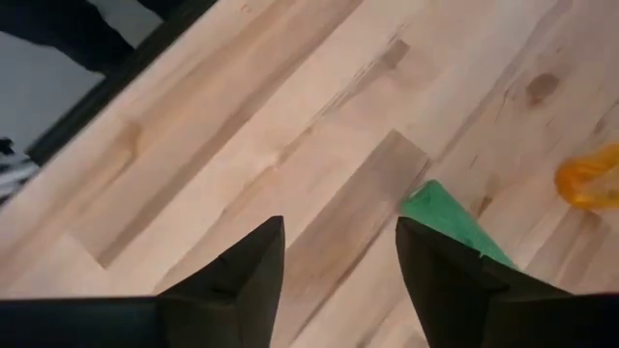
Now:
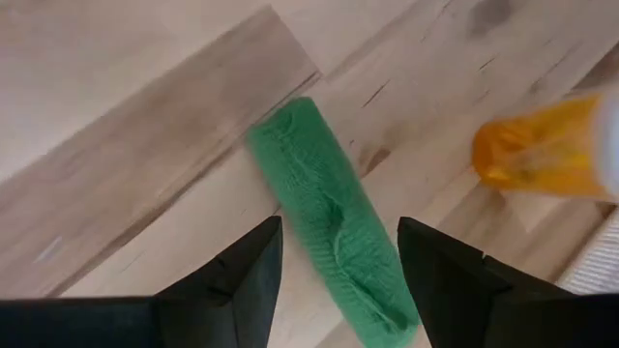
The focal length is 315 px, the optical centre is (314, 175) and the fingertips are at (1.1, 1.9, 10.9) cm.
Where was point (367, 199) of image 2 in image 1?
[484, 233]
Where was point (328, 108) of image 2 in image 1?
[444, 180]
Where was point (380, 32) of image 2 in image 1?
[465, 122]
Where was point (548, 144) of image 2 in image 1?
[614, 170]
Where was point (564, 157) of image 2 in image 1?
out of view
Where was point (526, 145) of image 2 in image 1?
[600, 173]
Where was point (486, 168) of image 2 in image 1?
[572, 196]
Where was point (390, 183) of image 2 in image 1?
[499, 219]
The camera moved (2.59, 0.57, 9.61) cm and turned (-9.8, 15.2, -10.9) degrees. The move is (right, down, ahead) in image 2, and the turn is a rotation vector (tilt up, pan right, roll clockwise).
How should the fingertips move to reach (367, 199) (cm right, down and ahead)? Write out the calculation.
Same point in image 1: (484, 233)
Lens distortion: small, but there's too little parallax to triangulate reliably
Depth by eye ≈ 13.4 cm
Right of the camera = (x − centre x) × depth ÷ focal length = (367 − 314) × 13.4 ÷ 315 = 2.3 cm
Down from the camera = (y − centre y) × depth ÷ focal length = (199 − 175) × 13.4 ÷ 315 = 1.0 cm
From the fingertips = (right, down, depth) − fingertips = (2.3, 1.0, 13.4) − (1.1, 1.9, 10.9) = (1.2, -0.9, 2.5) cm
Would closing now pinch that exact spot? no
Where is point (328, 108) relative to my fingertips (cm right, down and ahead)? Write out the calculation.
Same point in image 1: (444, 180)
Lens distortion: small
Corrected for the turn = (444, 180) rotated by (9.8, -15.2, 10.9) degrees = (357, 143)
Shift in y = 143 − 108 = 35 px
Pixels from centre = 143 − 175 = -32 px
Depth = (focal length × move down − pixels from centre × move ahead) ÷ shift = (315 × 0.57 − (-32) × 9.61) ÷ 35 = (179.55 − (-307.52)) ÷ 35 = 487.07 ÷ 35 = 13.9 cm
Right of the camera = (x − centre x) × depth ÷ focal length = (328 − 314) × 13.9 ÷ 315 = 0.6 cm
Down from the camera = (y − centre y) × depth ÷ focal length = (108 − 175) × 13.9 ÷ 315 = -3.0 cm
From the fingertips = (right, down, depth) − fingertips = (0.6, -3.0, 13.9) − (1.1, 1.9, 10.9) = (-0.5, -4.9, 3.0) cm
Would closing now pinch that exact spot? no
